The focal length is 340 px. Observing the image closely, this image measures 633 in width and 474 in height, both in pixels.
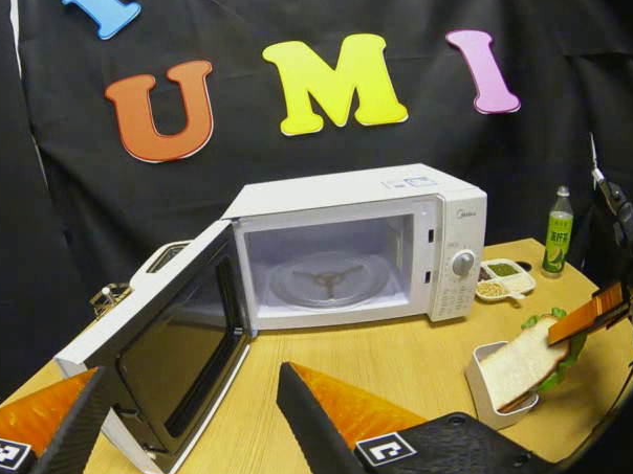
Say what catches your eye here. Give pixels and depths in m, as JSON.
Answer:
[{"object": "microwave", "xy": [358, 239], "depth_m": 0.651}]

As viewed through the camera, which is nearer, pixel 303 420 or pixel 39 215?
pixel 303 420

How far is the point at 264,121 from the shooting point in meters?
0.763

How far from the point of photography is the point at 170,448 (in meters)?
0.257

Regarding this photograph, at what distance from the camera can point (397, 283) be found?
1.896 feet

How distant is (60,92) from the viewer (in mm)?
621

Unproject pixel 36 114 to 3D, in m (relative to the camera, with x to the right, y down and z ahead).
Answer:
(-0.729, -0.397, 0.615)

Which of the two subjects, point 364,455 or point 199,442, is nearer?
point 364,455

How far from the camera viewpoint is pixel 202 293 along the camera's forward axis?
0.357 metres

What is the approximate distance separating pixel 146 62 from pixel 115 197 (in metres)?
0.421

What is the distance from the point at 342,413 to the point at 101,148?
87.5 cm

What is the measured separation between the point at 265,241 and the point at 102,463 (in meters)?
0.451

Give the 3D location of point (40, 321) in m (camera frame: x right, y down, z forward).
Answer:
(-0.732, 0.287, 0.662)

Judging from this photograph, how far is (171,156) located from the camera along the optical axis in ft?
2.449

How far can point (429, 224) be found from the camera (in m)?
0.470

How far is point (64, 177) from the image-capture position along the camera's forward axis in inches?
27.13

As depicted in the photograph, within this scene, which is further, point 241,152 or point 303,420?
point 241,152

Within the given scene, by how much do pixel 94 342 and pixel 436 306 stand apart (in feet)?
1.539
